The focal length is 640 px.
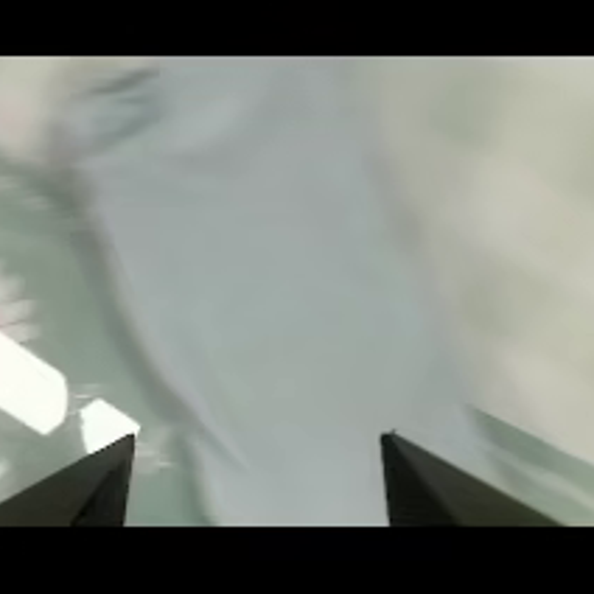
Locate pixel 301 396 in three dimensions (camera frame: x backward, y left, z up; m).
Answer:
(-0.399, -0.003, -0.062)

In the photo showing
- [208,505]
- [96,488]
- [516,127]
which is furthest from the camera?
[208,505]

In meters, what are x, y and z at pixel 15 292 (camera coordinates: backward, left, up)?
(-0.466, 0.209, 0.003)

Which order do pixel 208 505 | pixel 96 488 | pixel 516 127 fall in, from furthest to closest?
1. pixel 208 505
2. pixel 516 127
3. pixel 96 488

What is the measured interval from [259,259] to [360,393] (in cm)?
10.1

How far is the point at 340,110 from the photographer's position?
35.2cm

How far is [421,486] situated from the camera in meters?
0.162

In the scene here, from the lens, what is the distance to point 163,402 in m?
0.440

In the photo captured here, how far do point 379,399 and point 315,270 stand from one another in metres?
0.085

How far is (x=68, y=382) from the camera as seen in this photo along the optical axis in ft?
1.534

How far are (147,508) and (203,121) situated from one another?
0.280 m

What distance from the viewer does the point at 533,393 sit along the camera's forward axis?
350mm

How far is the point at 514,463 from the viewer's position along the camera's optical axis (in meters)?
0.361

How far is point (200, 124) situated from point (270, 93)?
0.049 m

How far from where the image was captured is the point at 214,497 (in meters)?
0.441

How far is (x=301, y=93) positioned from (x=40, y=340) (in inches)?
10.41

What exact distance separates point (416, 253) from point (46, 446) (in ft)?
1.062

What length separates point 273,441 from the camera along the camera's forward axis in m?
0.414

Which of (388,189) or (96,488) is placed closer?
(96,488)

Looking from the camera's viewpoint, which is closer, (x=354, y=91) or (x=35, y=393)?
(x=354, y=91)

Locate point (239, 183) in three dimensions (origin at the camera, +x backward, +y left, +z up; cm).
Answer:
(-38.5, 3.4, 6.8)

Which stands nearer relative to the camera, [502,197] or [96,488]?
[96,488]

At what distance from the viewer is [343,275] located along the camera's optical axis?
1.223ft
